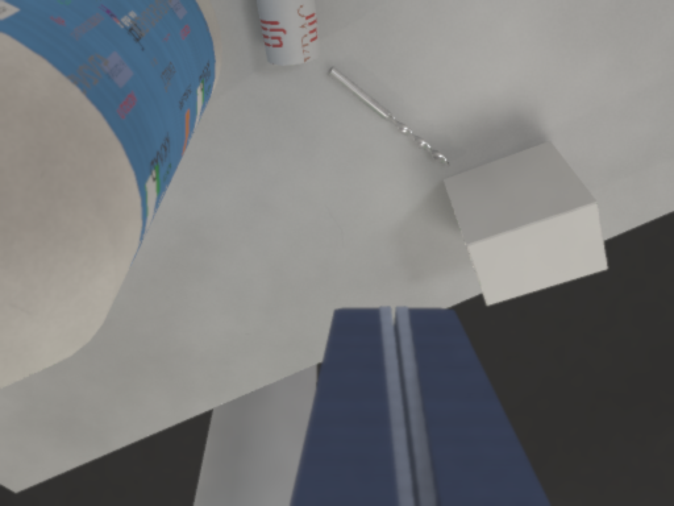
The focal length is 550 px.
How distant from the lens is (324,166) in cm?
22.0

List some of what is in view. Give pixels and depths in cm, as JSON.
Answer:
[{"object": "bottle", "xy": [88, 156], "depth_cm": 9.0}, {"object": "block", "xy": [527, 223], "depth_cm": 18.3}]

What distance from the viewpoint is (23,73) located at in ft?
0.28

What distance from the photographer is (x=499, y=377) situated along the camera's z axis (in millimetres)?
1418

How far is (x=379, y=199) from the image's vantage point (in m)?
0.23

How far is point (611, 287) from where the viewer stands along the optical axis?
124.5 cm

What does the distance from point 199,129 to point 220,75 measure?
0.02m

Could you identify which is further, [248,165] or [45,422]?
[45,422]

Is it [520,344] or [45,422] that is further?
[520,344]

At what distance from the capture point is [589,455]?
1627 mm

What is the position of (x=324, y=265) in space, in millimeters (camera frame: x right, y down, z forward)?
(-6, 6, 250)

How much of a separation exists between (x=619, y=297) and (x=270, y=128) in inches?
49.51

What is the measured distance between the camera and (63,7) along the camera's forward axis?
0.11 metres

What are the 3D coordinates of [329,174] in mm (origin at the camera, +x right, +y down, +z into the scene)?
(-3, -32, 222)

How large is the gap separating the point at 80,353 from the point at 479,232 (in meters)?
0.21

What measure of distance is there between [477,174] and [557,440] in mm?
1590

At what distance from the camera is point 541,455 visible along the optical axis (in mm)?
1623
